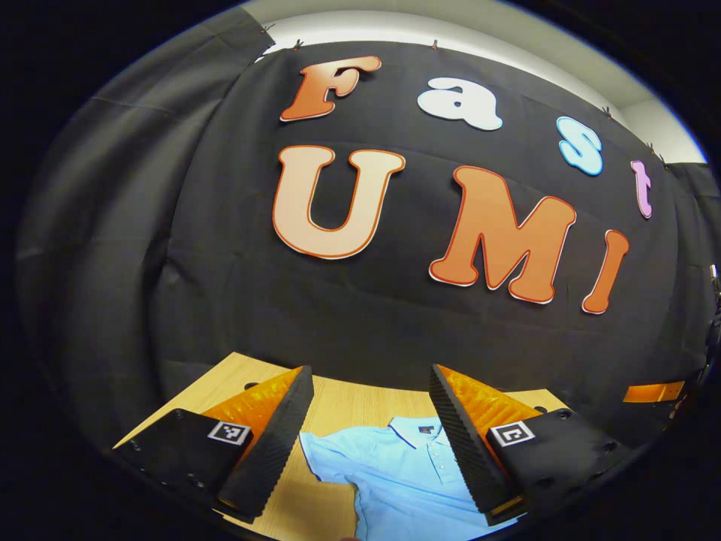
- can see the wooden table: yes
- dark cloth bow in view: no
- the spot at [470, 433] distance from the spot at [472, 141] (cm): 67.5
